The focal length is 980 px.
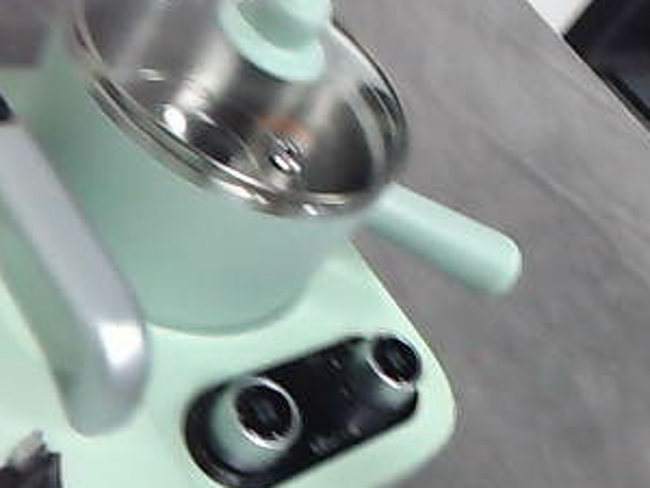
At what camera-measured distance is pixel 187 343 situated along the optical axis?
42.2 centimetres

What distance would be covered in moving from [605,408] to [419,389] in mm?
227

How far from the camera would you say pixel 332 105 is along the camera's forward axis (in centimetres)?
45.9

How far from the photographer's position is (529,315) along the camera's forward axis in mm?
670

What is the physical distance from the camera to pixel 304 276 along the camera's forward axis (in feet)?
1.424

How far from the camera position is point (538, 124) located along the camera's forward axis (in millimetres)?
871

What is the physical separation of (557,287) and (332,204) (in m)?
0.367

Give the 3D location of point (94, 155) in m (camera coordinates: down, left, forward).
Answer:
(-0.034, 0.087, 0.379)

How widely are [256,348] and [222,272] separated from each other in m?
0.055

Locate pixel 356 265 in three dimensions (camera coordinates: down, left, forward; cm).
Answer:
(1.1, -1.7, 51.9)

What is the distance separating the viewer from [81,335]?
316 millimetres

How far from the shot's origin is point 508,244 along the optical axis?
47.9cm

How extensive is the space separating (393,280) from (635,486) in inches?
7.79

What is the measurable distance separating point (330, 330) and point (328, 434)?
0.061m

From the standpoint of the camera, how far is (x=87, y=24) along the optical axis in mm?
391

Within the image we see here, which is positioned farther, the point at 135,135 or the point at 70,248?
the point at 135,135

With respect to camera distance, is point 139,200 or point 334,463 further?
point 334,463

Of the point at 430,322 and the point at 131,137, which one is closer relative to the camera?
the point at 131,137

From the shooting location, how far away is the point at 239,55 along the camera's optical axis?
16.84 inches

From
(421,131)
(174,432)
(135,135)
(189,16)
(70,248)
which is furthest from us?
(421,131)

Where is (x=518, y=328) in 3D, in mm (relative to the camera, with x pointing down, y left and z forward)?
(57, -130, 653)

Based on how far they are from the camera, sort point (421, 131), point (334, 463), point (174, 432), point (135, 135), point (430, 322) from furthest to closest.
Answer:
point (421, 131), point (430, 322), point (334, 463), point (174, 432), point (135, 135)

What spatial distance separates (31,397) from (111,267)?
0.049 m
